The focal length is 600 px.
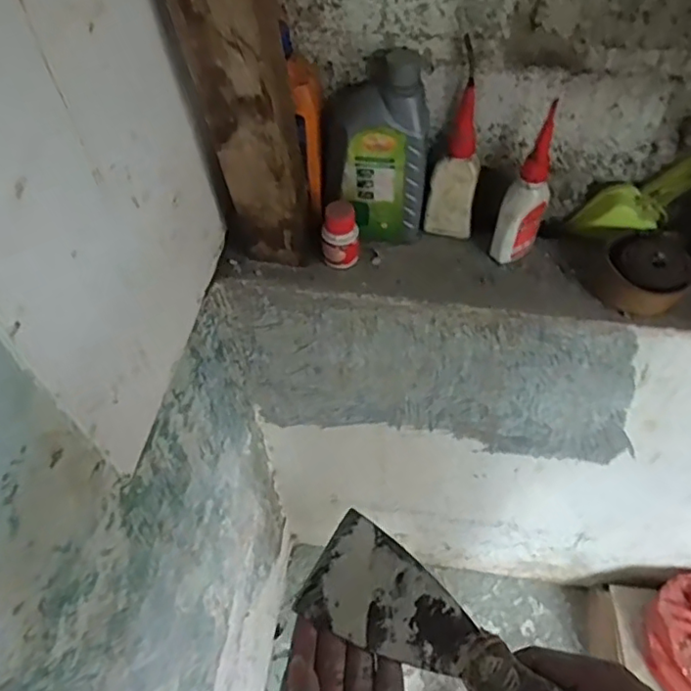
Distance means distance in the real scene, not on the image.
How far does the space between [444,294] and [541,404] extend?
224 mm

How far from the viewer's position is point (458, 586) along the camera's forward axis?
1368 mm

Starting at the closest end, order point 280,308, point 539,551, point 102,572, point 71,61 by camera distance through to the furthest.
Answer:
1. point 71,61
2. point 102,572
3. point 280,308
4. point 539,551

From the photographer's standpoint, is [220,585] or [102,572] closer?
[102,572]

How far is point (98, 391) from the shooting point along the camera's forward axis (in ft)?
1.551

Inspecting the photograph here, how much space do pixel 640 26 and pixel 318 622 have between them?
0.559 m

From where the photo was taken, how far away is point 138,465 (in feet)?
1.844

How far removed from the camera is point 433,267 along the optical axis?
70.2cm

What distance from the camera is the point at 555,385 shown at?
2.420 feet

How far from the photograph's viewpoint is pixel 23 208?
360 millimetres

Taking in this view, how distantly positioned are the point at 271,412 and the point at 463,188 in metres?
0.451

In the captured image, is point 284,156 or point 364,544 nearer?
point 364,544

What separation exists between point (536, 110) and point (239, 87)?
0.308 m

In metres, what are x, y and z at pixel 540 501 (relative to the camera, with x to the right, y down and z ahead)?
(0.328, 0.262, 1.009)

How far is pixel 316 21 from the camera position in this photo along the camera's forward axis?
582 mm

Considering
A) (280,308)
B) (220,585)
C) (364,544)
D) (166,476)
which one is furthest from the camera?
(220,585)

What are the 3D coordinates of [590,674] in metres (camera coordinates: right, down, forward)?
(0.132, 0.177, 0.323)

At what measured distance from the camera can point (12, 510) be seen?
39.2 centimetres

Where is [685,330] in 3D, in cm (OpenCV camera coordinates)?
(36.0, -1.6, 63.6)

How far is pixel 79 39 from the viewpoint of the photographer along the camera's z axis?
15.26 inches

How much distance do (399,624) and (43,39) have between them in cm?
39.1

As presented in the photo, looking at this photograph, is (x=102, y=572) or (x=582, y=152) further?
(x=582, y=152)

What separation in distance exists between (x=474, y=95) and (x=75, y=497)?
1.695 feet
